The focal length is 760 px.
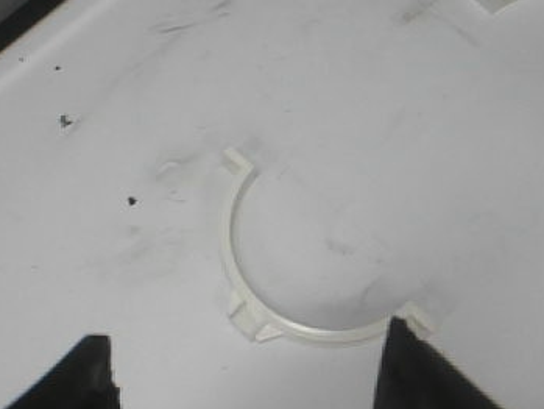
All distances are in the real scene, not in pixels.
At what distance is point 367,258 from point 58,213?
0.17 meters

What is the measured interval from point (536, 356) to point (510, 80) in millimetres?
164

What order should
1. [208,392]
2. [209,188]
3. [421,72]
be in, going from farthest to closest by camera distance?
[421,72]
[209,188]
[208,392]

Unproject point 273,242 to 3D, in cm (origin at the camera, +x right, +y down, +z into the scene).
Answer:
(0.1, 2.1, 42.7)

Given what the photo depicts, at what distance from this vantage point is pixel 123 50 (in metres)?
0.46

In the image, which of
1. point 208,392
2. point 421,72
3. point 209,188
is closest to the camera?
point 208,392

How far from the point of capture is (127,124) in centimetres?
44.8

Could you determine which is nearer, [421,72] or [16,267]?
[16,267]

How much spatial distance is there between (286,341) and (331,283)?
4.1 centimetres

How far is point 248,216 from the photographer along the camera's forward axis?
432 mm

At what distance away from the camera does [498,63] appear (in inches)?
18.44

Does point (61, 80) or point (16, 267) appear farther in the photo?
point (61, 80)

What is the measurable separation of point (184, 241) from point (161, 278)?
2.5 centimetres

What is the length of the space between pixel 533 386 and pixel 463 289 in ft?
0.20

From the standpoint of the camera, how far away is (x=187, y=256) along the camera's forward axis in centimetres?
42.3

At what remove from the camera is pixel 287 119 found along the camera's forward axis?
452mm

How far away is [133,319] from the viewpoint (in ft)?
1.35

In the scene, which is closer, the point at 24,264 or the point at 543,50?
the point at 24,264

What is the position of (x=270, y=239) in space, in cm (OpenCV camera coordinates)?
(-0.1, 2.0, 42.7)

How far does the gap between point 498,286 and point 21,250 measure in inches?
10.39

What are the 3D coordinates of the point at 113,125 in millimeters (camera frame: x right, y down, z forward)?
(-93, -46, 447)

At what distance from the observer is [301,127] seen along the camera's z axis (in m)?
0.45

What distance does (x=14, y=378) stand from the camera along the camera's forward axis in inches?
15.73
